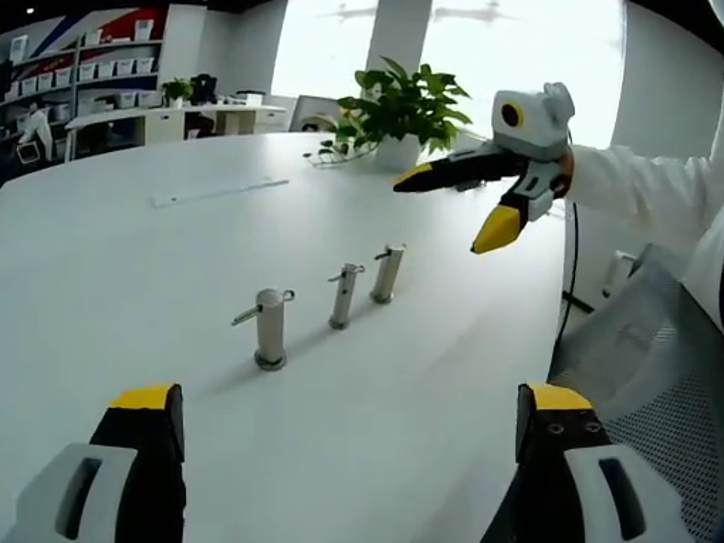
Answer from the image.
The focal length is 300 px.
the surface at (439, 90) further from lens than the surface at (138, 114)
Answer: no
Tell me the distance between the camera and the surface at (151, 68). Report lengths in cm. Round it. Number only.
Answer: 310
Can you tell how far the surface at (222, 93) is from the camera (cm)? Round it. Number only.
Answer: 447
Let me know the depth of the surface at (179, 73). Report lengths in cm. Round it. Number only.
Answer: 358
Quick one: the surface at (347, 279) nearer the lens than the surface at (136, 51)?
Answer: yes
